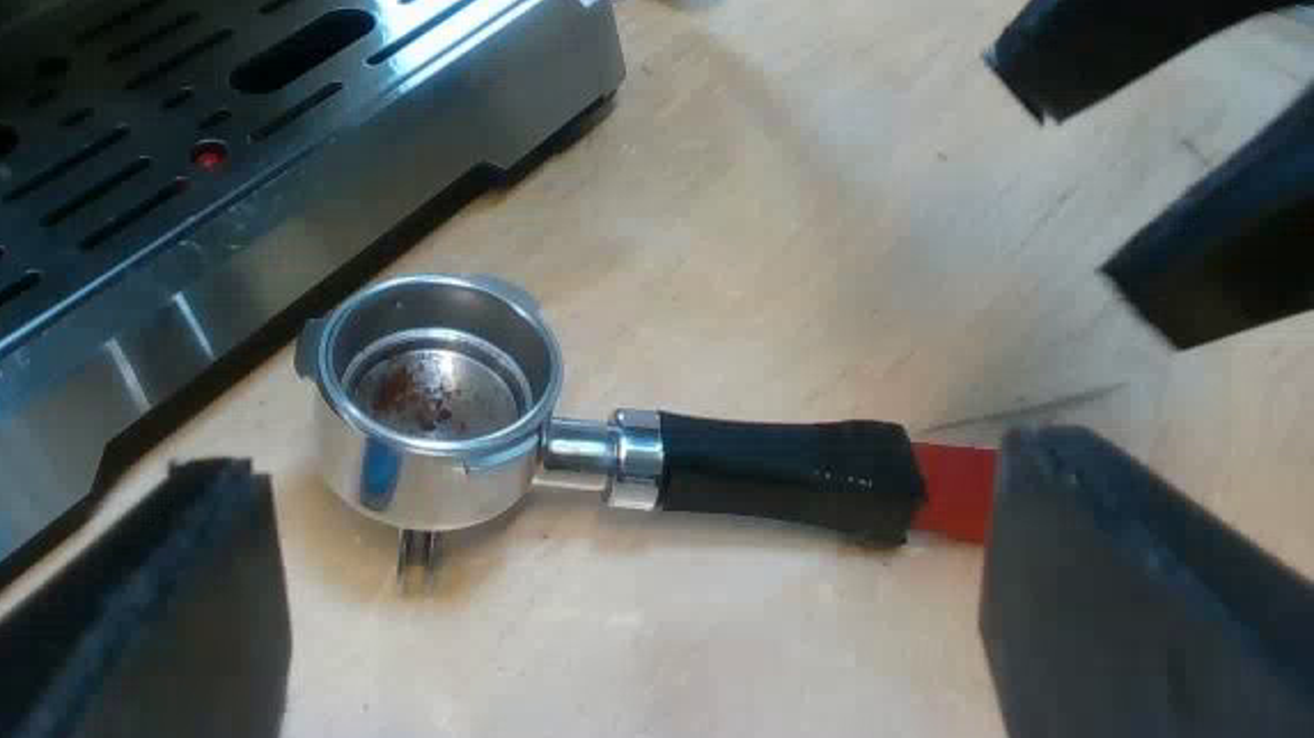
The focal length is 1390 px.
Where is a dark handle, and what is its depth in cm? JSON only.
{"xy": [842, 475], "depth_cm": 36.0}
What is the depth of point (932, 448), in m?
0.378
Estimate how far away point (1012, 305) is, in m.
0.452
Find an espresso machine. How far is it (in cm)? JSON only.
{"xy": [163, 83], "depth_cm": 42.6}
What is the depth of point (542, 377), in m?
0.345
